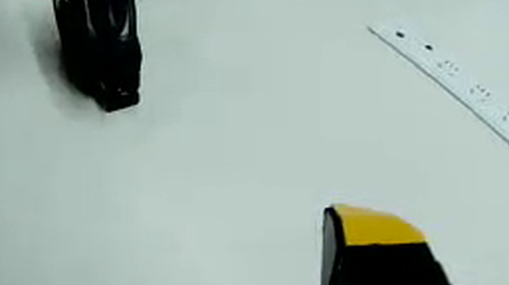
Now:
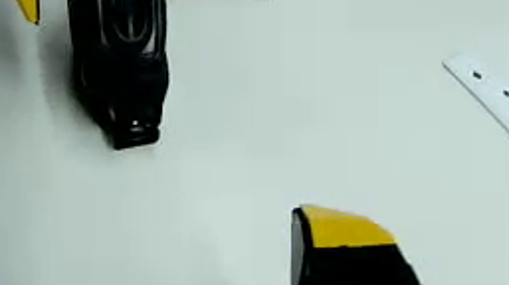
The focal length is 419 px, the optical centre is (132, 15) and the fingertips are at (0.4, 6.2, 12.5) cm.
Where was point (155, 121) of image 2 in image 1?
[135, 86]
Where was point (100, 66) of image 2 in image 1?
[87, 51]
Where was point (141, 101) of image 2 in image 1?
[123, 70]
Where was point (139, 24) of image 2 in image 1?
[117, 13]
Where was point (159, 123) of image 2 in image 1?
[138, 89]
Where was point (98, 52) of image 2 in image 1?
[87, 39]
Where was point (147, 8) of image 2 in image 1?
[121, 2]
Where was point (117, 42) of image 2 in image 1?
[103, 28]
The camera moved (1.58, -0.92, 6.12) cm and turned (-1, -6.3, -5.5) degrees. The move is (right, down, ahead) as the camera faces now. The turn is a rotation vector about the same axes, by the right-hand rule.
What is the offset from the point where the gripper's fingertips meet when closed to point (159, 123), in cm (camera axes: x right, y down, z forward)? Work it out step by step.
Same point in image 1: (138, 89)
Lens distortion: small
With the camera's turn undone = (138, 89) rotated by (1, 6.3, 5.5) degrees = (177, 84)
Disparity in y = 84 - 123 = -39 px
Pixels from centre = 84 - 15 = 69 px
Depth = (focal length · move down - pixels from centre · move ahead) / disparity = (419 · (-0.92) - 69 · 6.12) / (-39) = (-385.48 - 422.28) / (-39) = -807.76 / (-39) = 20.7 cm
Right of the camera ≈ 1.4 cm
Down from the camera ≈ 5.5 cm
From the fingertips = (right, down, depth) - fingertips = (1.4, 5.5, 20.7) - (0.4, 6.2, 12.5) = (1.0, -0.7, 8.2) cm
Between the fingers? no
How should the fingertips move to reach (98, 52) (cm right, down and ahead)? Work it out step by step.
Same point in image 1: (87, 39)
Lens distortion: small
With the camera's turn undone = (87, 39) rotated by (1, 6.3, 5.5) degrees = (131, 29)
Disparity in x = 131 - 98 = 33 px
Pixels from centre = 131 - 132 = -1 px
Depth = (focal length · move right - pixels from centre · move ahead) / disparity = (419 · 1.58 - (-1) · 6.12) / 33 = (662.02 - (-6.12)) / 33 = 668.14 / 33 = 20.2 cm
Right of the camera = (x - centre x) · depth / focal length = (98 - 132) · 20.2 / 419 = -1.6 cm
Down from the camera = (y - centre y) · depth / focal length = (52 - 15) · 20.2 / 419 = 1.8 cm
From the fingertips = (right, down, depth) - fingertips = (-1.6, 1.8, 20.2) - (0.4, 6.2, 12.5) = (-2.0, -4.4, 7.7) cm
Between the fingers? no
